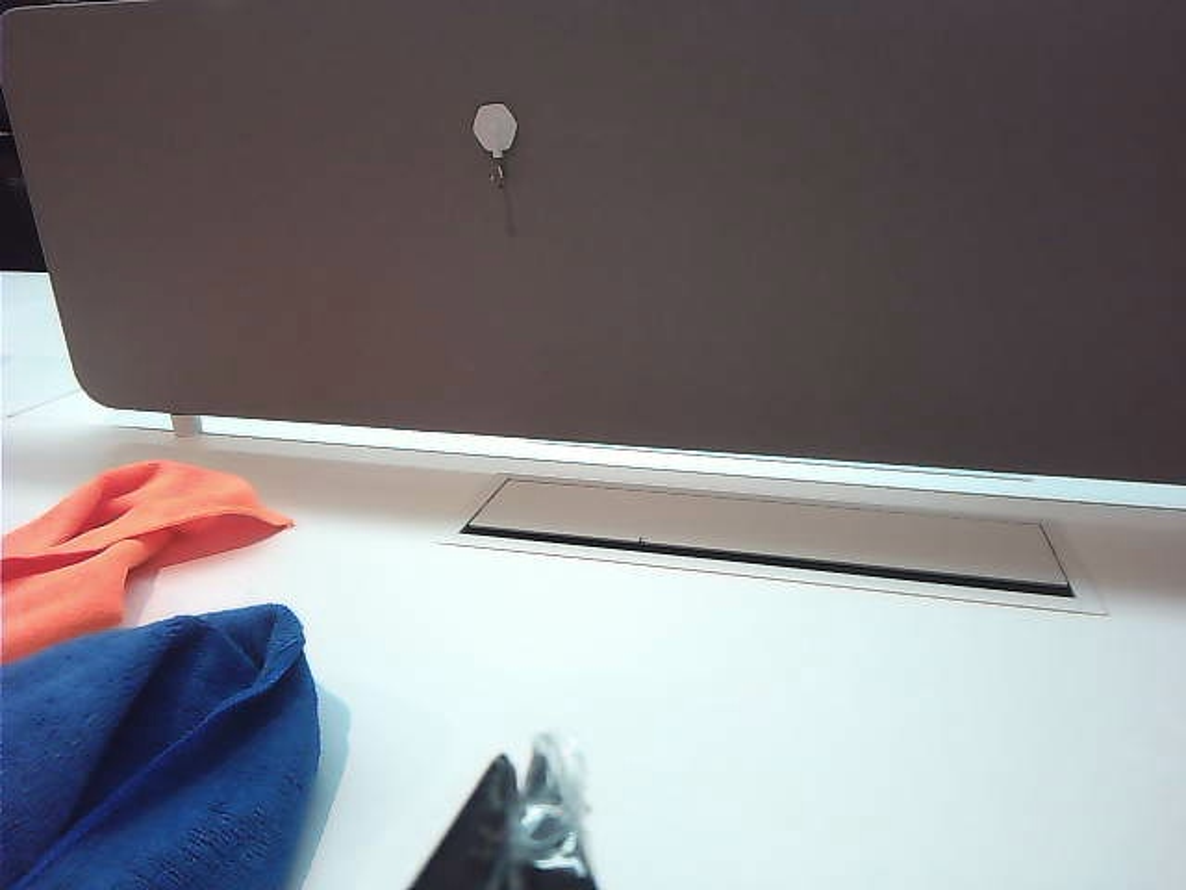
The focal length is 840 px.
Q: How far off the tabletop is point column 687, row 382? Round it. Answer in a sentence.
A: It's 7 cm up.
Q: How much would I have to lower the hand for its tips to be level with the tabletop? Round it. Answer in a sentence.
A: The drop is 19 cm.
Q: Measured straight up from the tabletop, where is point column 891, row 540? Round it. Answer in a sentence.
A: It's 0 cm up.
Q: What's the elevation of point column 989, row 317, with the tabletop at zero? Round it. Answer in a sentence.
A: It's 13 cm up.
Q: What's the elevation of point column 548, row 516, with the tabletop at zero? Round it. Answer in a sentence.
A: It's 0 cm up.
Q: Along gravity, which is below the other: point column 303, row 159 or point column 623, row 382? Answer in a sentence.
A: Point column 623, row 382 is lower.
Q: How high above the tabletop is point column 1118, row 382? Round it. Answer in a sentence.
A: Its height is 9 cm.
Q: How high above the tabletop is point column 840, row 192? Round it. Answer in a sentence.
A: It's 21 cm up.
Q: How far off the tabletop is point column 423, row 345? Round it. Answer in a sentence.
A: Its height is 9 cm.
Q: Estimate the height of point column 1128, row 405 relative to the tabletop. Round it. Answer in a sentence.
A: It's 7 cm up.
